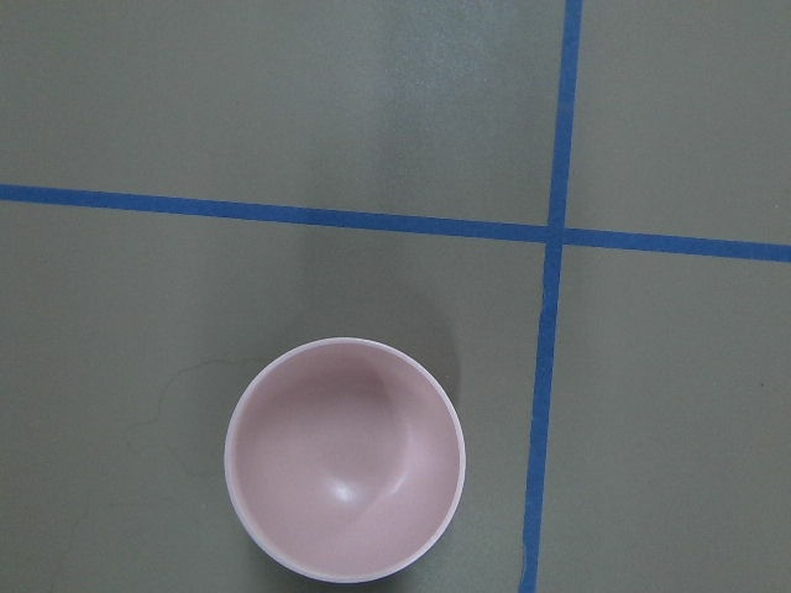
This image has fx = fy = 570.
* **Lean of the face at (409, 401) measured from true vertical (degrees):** 31
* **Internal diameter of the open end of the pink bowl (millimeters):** 115
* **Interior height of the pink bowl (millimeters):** 61
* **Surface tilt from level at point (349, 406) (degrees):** 6
